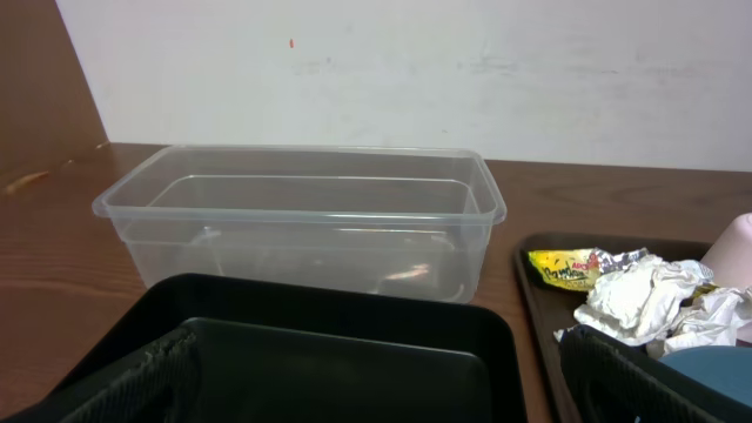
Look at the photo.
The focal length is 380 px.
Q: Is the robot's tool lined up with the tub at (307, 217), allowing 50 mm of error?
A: no
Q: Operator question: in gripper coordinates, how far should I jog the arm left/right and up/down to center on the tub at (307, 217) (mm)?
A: 53 mm left, then 56 mm down
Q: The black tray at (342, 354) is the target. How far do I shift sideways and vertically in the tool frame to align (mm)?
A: 27 mm left, then 149 mm down
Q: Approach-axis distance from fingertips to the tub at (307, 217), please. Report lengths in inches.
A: approximately 7.2 in
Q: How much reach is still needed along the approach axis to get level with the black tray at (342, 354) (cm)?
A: approximately 13.9 cm
